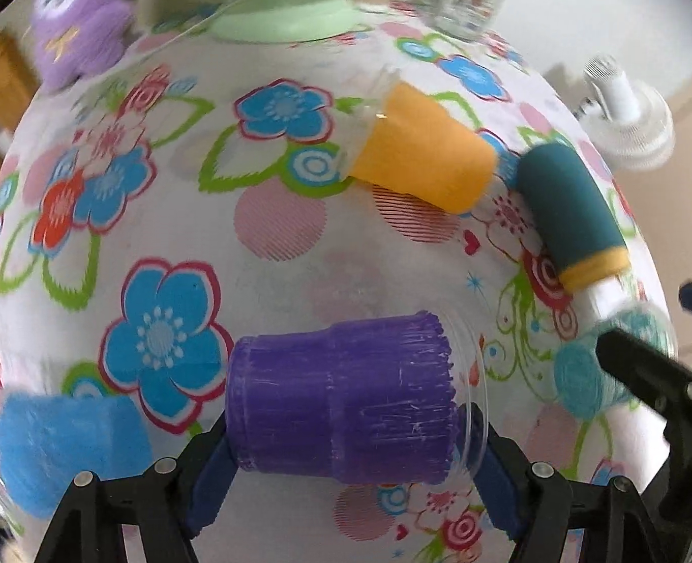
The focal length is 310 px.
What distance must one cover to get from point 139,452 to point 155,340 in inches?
2.40

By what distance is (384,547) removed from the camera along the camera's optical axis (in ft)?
0.408

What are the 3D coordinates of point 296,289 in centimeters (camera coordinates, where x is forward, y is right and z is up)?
(16.5, -2.6, -0.4)

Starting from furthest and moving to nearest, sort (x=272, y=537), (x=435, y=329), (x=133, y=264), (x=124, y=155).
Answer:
(x=124, y=155) > (x=133, y=264) > (x=272, y=537) > (x=435, y=329)

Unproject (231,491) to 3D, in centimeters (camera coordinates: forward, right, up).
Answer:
(12.5, -6.0, -10.5)

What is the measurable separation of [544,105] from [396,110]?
12.08 inches

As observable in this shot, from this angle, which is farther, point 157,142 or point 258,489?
point 157,142

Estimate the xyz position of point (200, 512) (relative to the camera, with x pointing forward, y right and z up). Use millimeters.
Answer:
(56, -37, -56)

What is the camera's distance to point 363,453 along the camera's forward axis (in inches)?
3.19

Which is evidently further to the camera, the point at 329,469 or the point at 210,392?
the point at 210,392

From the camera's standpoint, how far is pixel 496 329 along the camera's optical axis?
0.578 feet

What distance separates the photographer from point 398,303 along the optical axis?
171 mm

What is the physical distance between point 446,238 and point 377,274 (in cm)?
5.4

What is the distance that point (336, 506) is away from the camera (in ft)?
0.428

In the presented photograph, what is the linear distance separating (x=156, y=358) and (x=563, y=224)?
263 millimetres

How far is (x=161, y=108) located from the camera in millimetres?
197

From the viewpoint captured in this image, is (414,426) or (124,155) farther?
(124,155)

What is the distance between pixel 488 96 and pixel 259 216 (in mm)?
269

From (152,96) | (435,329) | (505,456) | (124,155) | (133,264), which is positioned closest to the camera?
(505,456)

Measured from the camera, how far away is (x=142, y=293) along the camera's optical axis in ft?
0.495

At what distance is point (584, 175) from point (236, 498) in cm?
30.5

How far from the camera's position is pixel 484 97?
0.853 feet

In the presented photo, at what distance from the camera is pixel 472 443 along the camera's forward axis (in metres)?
0.078
